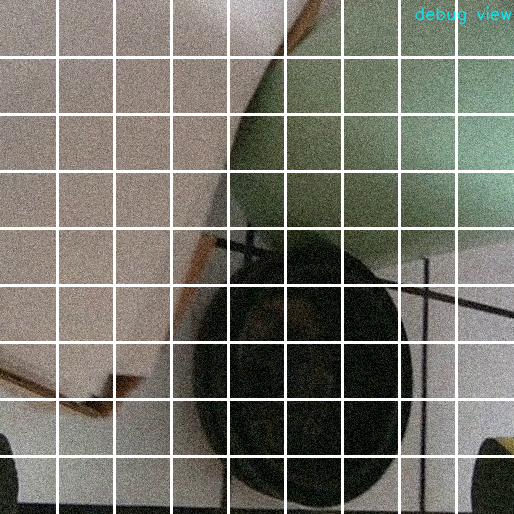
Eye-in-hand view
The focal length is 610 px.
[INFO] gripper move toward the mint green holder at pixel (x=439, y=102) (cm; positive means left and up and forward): -5, 3, 9
